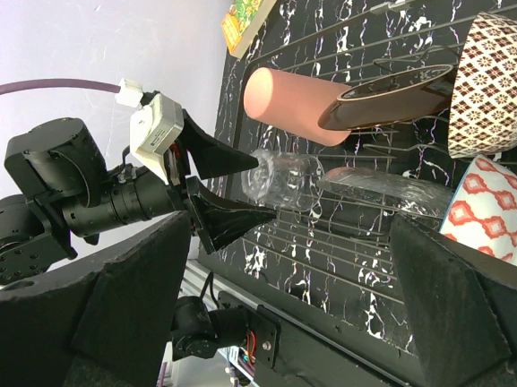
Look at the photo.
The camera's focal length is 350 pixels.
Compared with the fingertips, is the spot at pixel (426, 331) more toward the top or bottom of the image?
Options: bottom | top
bottom
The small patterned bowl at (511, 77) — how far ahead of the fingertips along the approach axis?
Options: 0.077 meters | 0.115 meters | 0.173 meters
0.115 meters
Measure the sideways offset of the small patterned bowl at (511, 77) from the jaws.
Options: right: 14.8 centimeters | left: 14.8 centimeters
right: 14.8 centimeters
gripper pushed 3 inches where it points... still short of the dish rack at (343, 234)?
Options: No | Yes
Yes
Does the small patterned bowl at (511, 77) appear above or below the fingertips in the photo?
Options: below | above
above
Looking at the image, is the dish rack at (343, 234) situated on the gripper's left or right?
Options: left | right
right
